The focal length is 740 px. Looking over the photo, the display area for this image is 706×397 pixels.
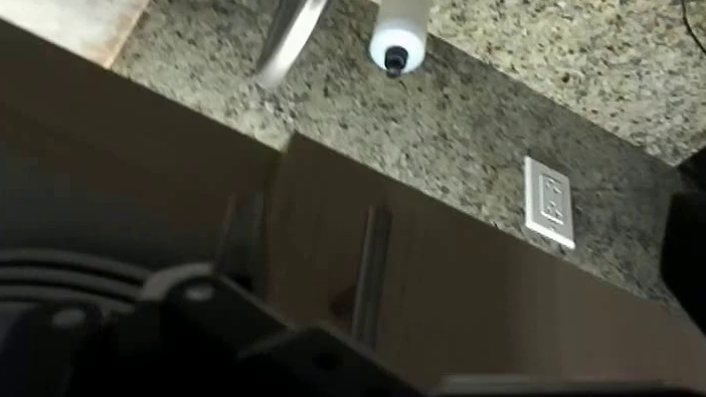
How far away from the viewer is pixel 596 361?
39.0 centimetres

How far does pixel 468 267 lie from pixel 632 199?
2.539ft

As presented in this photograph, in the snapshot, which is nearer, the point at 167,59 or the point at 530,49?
the point at 167,59

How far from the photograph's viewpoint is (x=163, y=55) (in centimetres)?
80.0

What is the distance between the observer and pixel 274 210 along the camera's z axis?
347 mm

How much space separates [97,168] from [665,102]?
93.3 centimetres

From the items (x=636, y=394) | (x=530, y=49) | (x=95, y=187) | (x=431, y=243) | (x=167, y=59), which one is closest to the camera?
(x=636, y=394)

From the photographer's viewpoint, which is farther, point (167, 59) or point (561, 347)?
point (167, 59)

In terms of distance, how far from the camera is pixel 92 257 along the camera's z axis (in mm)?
333

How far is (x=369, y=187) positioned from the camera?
14.93 inches

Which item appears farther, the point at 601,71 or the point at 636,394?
the point at 601,71

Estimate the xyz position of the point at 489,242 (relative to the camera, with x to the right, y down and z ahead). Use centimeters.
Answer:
(7.3, 2.3, 39.9)

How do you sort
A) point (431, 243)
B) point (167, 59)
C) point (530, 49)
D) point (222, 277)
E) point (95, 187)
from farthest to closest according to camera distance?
1. point (530, 49)
2. point (167, 59)
3. point (431, 243)
4. point (95, 187)
5. point (222, 277)

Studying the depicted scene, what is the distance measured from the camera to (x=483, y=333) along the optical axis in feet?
1.194

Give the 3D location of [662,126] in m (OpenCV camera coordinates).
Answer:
(0.455, -0.108, 1.097)

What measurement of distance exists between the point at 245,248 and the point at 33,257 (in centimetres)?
23.6

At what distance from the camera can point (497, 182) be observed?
96.8 cm

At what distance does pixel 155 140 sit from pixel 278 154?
0.204 ft

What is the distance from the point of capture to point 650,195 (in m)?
1.101

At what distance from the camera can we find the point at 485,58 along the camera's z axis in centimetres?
105.3

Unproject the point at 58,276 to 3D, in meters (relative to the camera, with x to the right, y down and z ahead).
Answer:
(-0.131, 0.035, 0.329)

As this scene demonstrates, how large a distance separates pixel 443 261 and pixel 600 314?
0.334 ft

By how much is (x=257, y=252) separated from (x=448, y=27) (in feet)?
3.059
